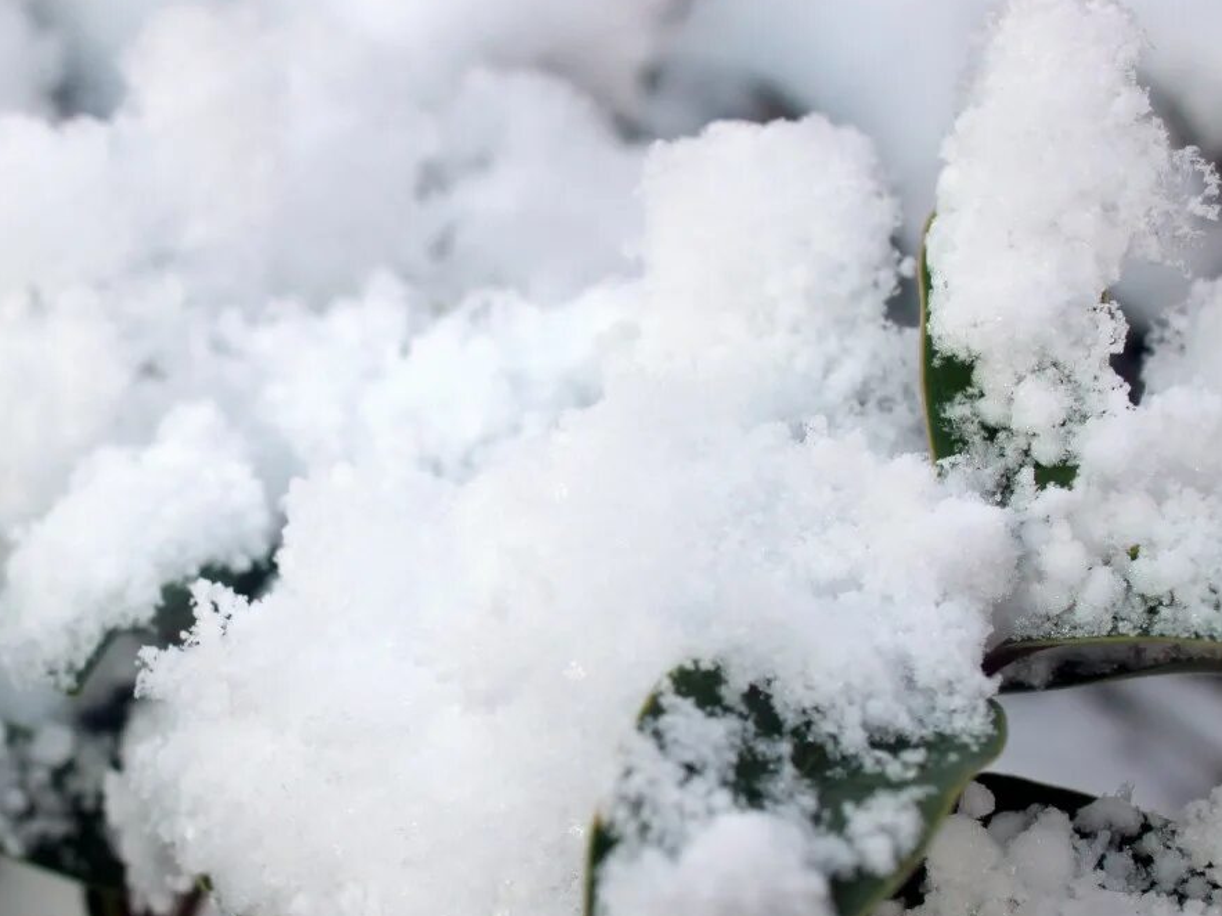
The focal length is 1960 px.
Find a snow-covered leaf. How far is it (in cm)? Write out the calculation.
Location: (955, 392)
Edge pixels: (925, 224), (1038, 484)
Span in pixels = sqrt((1038 - 925)^2 + (484 - 224)^2) = 283 px
Real span: about 2.5 cm
Depth = focal length * real span / span in pixels = 1960 * 2.5 / 283 = 17.3 cm
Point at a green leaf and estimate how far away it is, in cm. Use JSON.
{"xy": [757, 789], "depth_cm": 14.6}
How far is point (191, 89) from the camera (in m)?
0.223
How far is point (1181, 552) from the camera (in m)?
0.158
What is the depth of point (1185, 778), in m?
0.249
